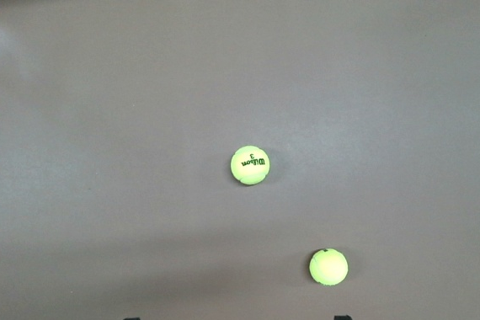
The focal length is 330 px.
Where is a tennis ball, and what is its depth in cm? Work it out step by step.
Pixel: (249, 160)
Edge pixels: (231, 165), (269, 165)
Apparent size = 269 - 231 = 38 px
True size ~ 6.5 cm
Distance from the camera = focal length * true size / apparent size = 330 * 6.5 / 38 = 56.4 cm
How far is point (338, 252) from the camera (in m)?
0.630
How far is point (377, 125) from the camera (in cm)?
61.3
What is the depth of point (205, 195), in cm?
62.0
